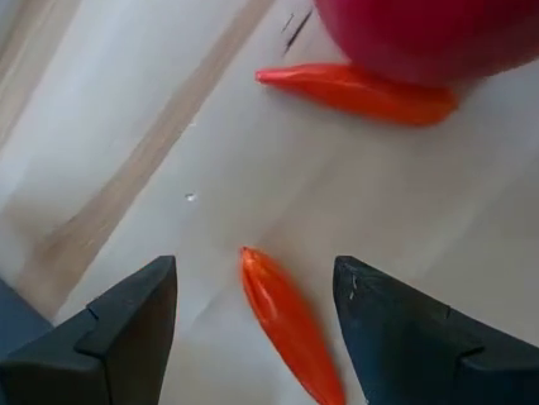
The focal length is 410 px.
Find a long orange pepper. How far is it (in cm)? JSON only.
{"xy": [280, 308], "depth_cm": 12.5}
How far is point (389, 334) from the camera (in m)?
0.078
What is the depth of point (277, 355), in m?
0.135
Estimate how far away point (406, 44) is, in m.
0.083
